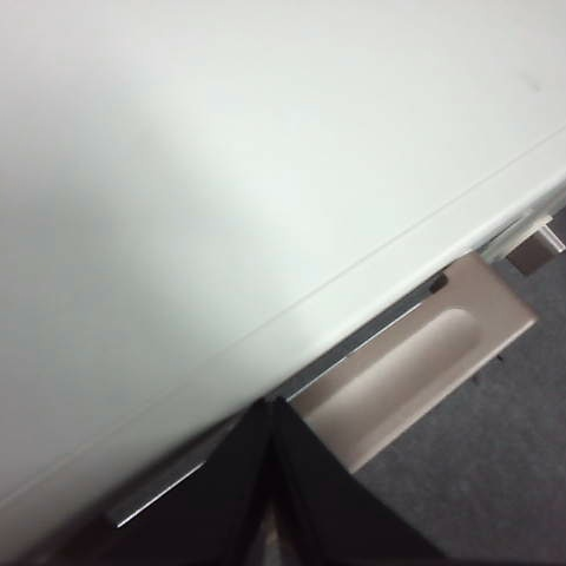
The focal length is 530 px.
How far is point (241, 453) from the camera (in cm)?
9.5
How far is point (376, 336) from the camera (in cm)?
14.0
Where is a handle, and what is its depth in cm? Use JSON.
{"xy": [416, 367], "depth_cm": 13.8}
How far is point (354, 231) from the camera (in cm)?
12.7
